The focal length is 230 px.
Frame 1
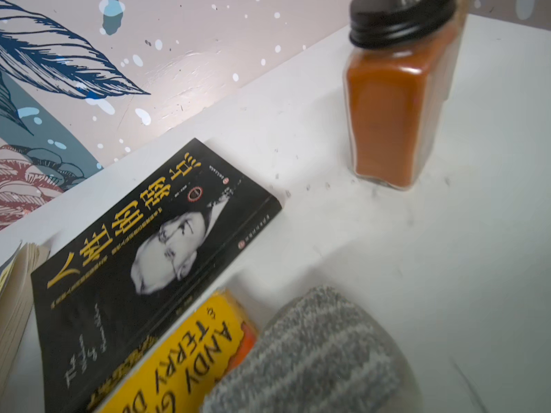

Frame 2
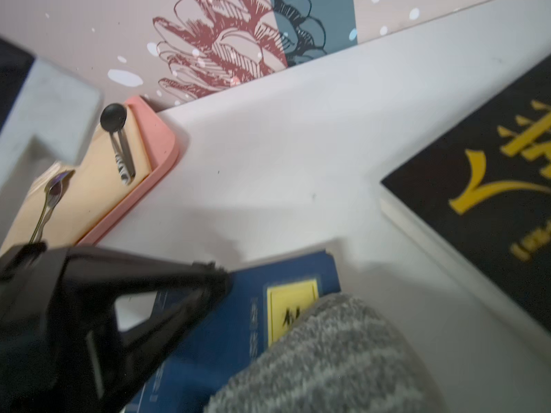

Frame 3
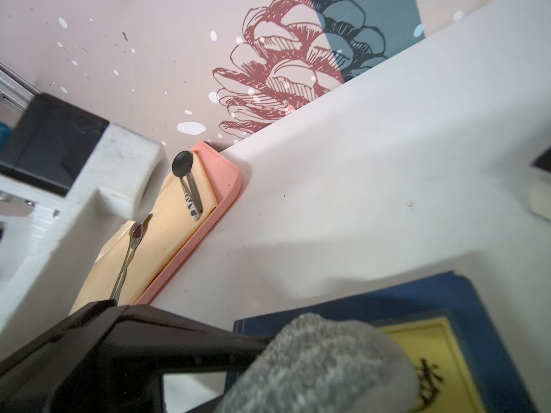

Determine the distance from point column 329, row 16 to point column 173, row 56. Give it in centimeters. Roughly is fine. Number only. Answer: 19
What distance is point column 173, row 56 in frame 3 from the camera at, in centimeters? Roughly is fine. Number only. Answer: 28
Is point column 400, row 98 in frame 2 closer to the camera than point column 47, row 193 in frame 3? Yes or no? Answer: No
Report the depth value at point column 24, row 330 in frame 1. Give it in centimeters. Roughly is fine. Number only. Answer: 22
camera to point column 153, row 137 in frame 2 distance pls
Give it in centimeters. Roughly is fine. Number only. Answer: 24
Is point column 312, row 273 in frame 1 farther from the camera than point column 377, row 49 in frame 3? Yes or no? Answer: No
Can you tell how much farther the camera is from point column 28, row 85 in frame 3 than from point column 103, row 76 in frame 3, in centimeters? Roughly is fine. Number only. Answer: 6
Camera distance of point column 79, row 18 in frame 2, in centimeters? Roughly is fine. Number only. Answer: 23
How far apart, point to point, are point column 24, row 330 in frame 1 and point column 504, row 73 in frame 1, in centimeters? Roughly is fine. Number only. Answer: 52
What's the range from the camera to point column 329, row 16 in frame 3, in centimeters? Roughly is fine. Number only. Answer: 22
